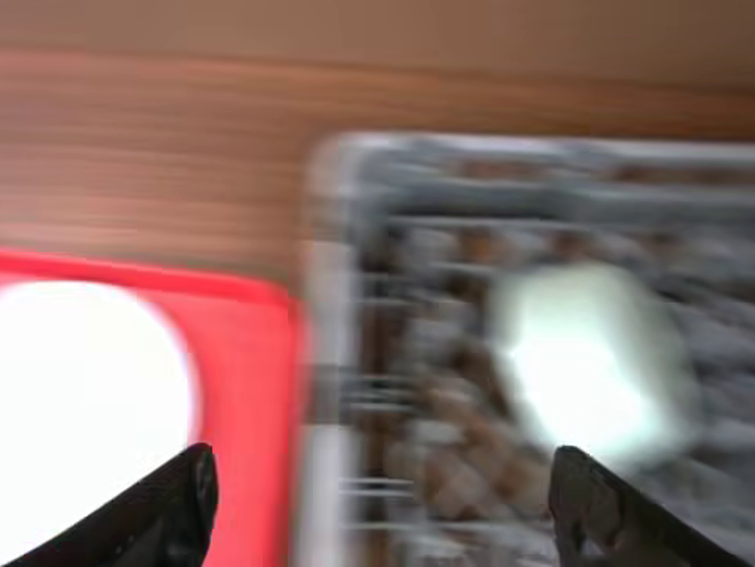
Euclidean distance to the red serving tray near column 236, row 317 from fingertips - 11.0 inches
